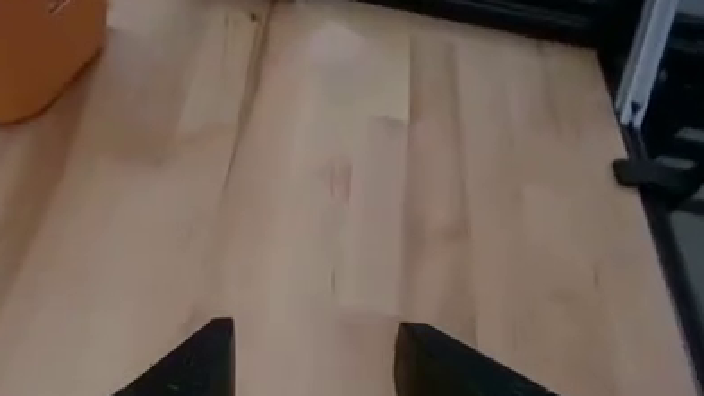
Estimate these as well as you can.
**Question:** How far is it, along the gripper's heading, from the fingertips to the orange basket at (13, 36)? I need it in millimeters. Roughly is fine. Leave out the unit.
**Answer:** 290

**Question:** Compute the x-y correction (end-effector frame, no approach) needed to point the gripper at the orange basket. I need it in millimeters. Roughly is fine. Leave out the unit. Use signs: + is left and up.
**Answer:** 173, 57

